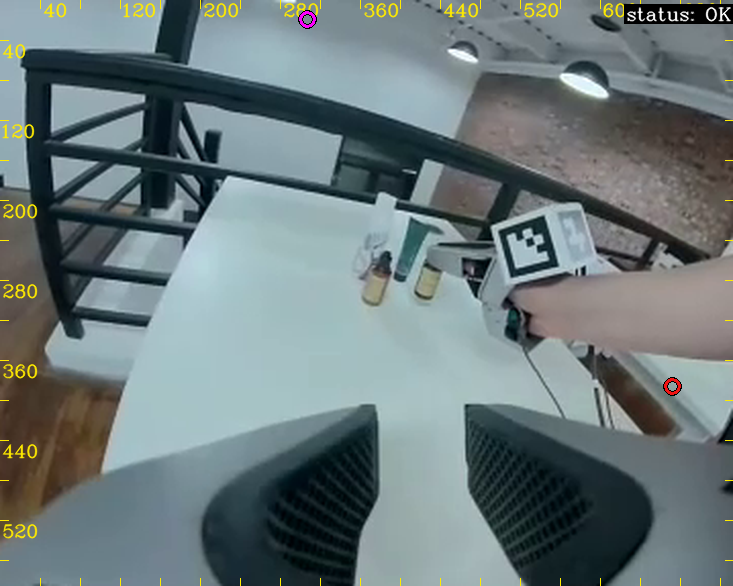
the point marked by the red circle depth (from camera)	0.46 m
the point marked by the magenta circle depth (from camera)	4.01 m
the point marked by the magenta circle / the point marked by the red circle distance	6.19 m
